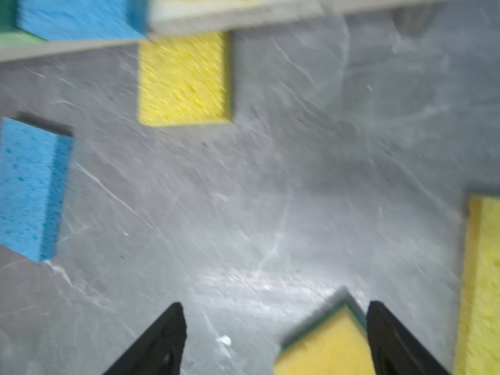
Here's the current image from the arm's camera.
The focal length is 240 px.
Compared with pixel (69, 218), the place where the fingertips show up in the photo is lower.
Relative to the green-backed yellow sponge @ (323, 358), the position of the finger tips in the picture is higher.
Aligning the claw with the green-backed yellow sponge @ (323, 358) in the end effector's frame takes 0.034 m to the right and 0.092 m down.
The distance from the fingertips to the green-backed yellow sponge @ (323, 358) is 0.104 m.
